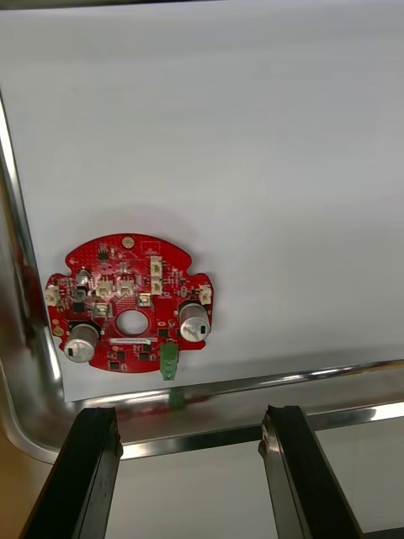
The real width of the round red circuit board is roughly 9.1 cm.
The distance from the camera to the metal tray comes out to 18.8 cm.
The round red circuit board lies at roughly 18.2 cm from the camera.
